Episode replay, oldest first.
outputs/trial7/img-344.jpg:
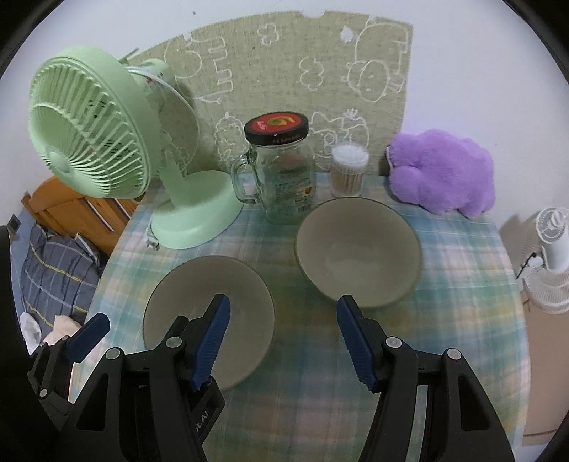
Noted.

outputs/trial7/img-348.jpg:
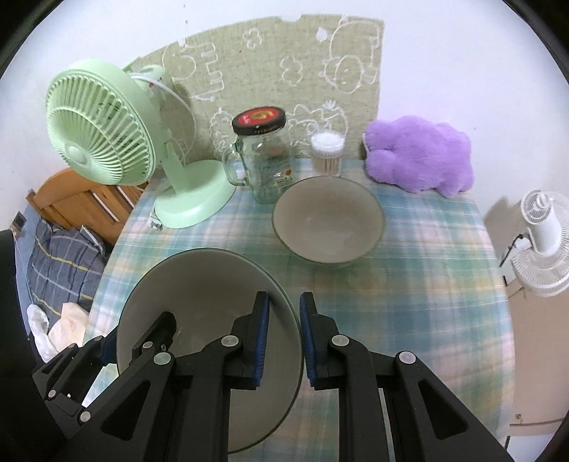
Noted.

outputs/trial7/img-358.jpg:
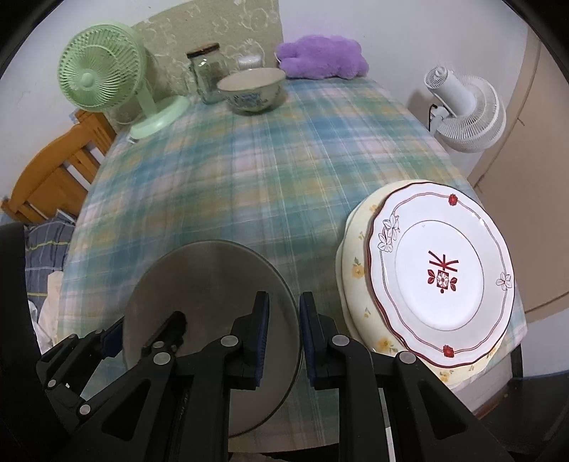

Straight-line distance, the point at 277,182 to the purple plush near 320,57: 38.4 cm.
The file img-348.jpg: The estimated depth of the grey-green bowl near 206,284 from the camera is 14.4 cm.
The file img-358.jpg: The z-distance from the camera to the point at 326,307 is 19.6 cm.
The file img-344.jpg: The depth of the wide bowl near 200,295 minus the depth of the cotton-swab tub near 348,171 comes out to -7.2 cm.
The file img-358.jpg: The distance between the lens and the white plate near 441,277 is 16.8 cm.
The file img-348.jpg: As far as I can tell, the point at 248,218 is 34.1 cm from the camera.
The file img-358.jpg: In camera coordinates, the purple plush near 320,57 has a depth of 36.9 cm.
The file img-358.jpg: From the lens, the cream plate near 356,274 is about 16.4 cm away.
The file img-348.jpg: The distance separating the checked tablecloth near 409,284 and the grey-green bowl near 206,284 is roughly 24.2 cm.
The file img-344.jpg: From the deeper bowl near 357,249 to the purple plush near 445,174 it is 19.2 cm.
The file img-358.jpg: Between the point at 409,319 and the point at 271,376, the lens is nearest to the point at 271,376.
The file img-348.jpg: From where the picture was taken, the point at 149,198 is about 41.2 cm away.
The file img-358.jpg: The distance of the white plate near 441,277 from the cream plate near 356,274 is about 9.5 cm.
